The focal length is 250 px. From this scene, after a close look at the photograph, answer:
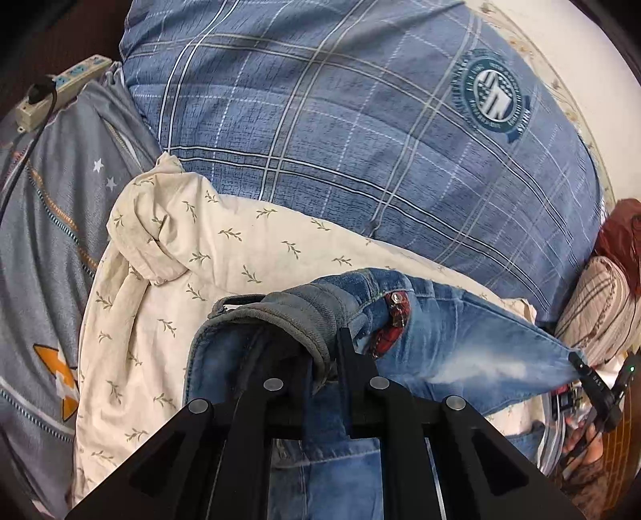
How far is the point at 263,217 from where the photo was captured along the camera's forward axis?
0.255 meters

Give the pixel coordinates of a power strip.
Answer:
(72, 85)

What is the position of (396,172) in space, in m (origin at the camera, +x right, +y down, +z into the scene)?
(0.086, -0.118, 0.268)

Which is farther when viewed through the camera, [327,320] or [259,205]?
[259,205]

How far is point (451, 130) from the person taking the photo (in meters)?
0.240

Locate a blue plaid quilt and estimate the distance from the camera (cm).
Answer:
(341, 120), 23.4 cm

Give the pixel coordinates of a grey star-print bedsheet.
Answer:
(44, 240)

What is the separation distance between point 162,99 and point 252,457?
0.319 meters

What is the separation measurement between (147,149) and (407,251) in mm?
360

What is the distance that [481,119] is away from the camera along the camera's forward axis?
8.92 inches

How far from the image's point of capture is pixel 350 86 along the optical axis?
21.2 cm

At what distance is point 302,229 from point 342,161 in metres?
0.089

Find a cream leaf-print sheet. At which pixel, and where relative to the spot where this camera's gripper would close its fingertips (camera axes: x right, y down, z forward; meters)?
(208,256), offset (-0.111, -0.050, 0.091)

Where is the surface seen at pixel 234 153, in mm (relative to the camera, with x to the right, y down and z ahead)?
(-98, -130, 238)

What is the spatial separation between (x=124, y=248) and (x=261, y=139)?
0.177 metres

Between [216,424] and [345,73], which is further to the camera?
[345,73]

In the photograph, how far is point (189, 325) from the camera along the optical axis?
7.84 inches

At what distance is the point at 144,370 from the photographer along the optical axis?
15.9 centimetres

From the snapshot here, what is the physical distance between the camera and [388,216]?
11.72 inches

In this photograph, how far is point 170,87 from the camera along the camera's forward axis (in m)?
0.175

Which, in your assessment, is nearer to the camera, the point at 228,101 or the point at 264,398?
the point at 264,398
